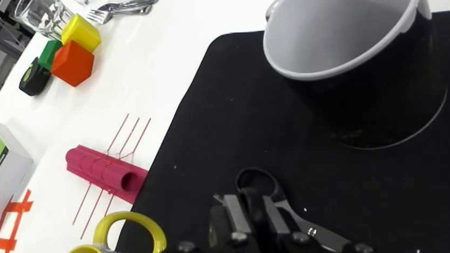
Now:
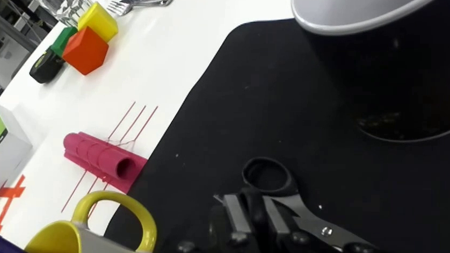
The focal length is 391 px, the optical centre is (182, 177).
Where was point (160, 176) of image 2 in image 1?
[162, 187]
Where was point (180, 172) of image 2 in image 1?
[180, 182]
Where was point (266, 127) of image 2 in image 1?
[252, 137]
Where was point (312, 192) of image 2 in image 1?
[298, 197]
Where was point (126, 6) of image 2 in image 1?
[106, 14]
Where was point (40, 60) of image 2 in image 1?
[28, 73]
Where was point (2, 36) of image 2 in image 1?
out of view
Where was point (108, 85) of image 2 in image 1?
[99, 97]
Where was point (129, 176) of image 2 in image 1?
[133, 188]
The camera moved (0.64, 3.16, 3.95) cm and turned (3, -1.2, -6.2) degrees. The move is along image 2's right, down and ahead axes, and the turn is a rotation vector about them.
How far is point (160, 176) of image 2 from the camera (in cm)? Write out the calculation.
Match in image 1: (162, 187)
Lens distortion: small
With the camera's turn undone = (162, 187) rotated by (-3, 1.2, 6.2) degrees = (168, 206)
Disparity in y = 206 - 176 = 30 px
Pixels from centre = 206 - 177 = 29 px
Depth = (focal length * move down - pixels from centre * move ahead) / disparity = (391 * 3.16 - 29 * 3.95) / 30 = (1235.56 - 114.55) / 30 = 1121.01 / 30 = 37.4 cm
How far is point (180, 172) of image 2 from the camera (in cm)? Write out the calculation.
Match in image 1: (180, 182)
Lens distortion: small
With the camera's turn undone = (180, 182) rotated by (-3, 1.2, 6.2) degrees = (187, 203)
Disparity in y = 203 - 172 = 31 px
Pixels from centre = 203 - 177 = 26 px
Depth = (focal length * move down - pixels from centre * move ahead) / disparity = (391 * 3.16 - 26 * 3.95) / 31 = (1235.56 - 102.7) / 31 = 1132.86 / 31 = 36.5 cm
